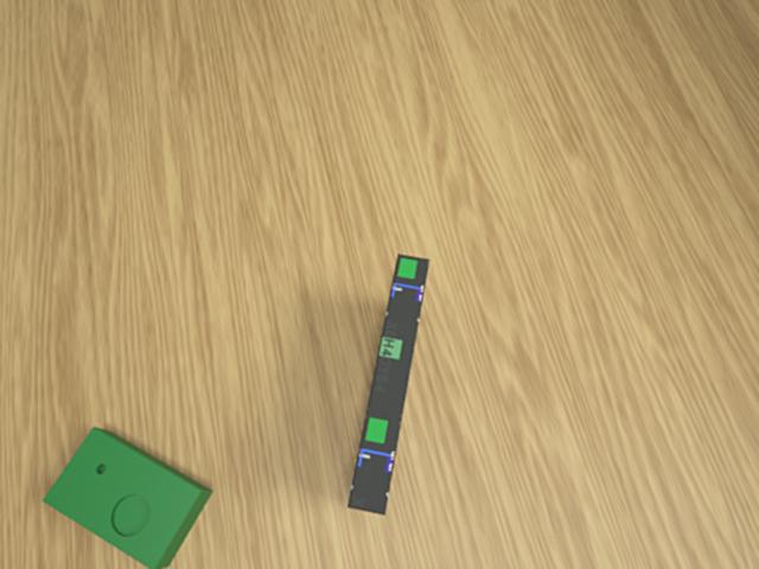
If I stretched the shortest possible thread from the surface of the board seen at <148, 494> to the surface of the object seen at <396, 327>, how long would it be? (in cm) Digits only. 7
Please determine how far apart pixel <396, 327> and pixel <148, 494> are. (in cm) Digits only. 14
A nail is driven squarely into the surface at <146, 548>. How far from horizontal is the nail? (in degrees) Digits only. 90
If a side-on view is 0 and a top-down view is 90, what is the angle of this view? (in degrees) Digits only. 68
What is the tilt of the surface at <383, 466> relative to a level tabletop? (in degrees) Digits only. 0
